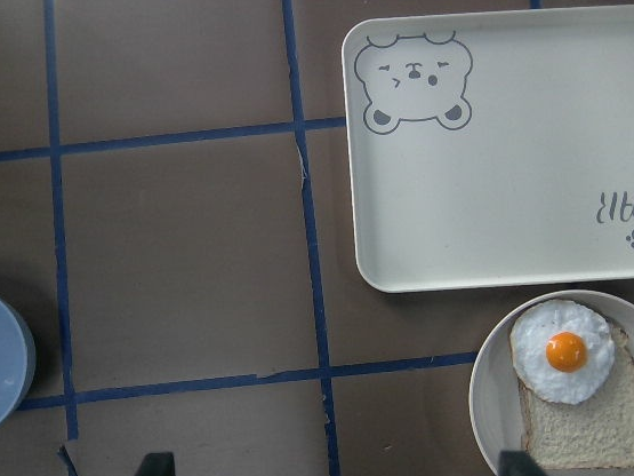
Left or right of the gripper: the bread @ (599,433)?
right
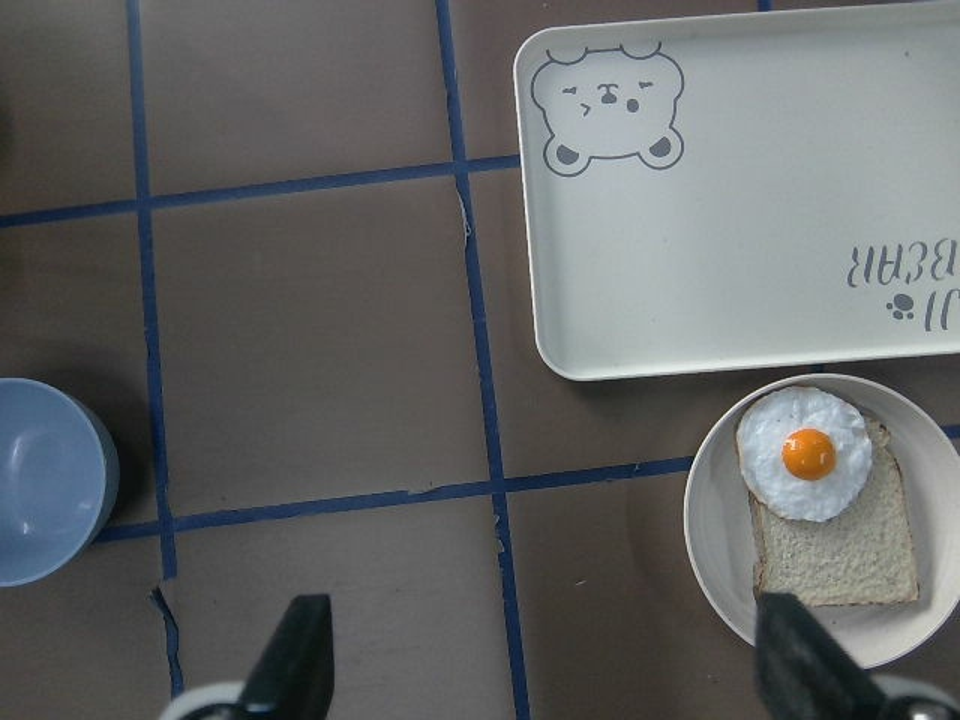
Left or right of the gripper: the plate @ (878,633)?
right
